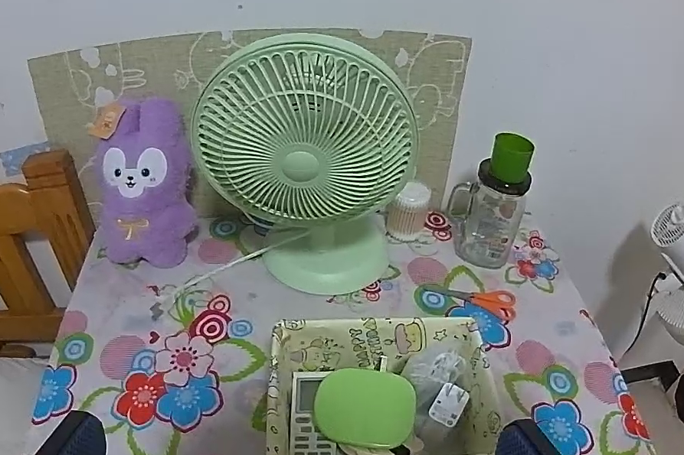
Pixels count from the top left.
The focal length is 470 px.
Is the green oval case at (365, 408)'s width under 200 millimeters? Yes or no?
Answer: yes
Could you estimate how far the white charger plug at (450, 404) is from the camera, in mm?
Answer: It's about 409 millimeters away.
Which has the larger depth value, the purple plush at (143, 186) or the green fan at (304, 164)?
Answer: The purple plush, I'd say.
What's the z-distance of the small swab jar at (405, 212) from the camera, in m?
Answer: The depth is 0.640 meters.
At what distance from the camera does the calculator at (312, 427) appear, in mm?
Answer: 430 millimeters or so.
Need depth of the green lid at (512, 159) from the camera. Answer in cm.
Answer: The camera is 51.8 centimeters from the green lid at (512, 159).
